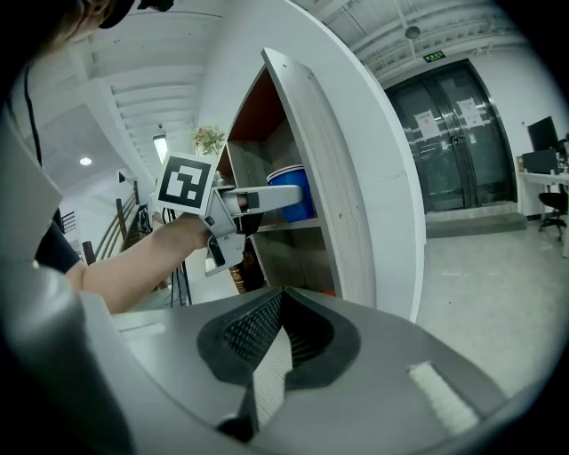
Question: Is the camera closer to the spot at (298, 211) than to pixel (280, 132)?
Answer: Yes

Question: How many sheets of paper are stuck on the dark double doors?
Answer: Two sheets

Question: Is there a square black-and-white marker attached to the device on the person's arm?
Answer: Yes, a square black-and-white marker is attached to it.

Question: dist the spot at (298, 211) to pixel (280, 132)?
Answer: 29.1 centimeters

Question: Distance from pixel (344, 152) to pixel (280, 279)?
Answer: 38.7 centimeters

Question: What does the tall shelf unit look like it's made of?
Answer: Light greyish wood or wood-look board

